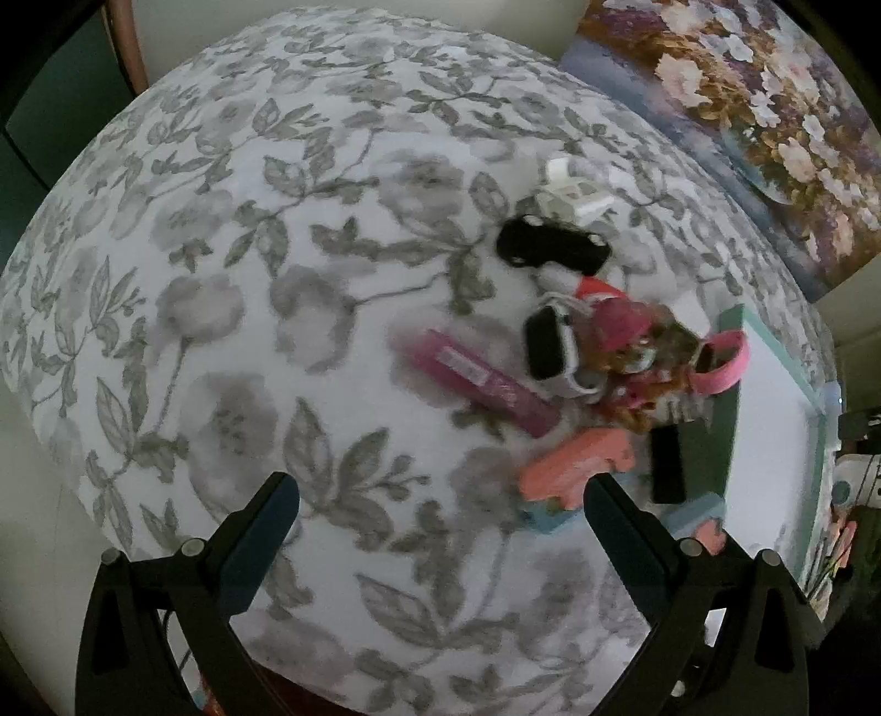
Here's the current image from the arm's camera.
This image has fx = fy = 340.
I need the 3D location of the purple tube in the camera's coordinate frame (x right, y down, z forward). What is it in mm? (6, -7, 166)
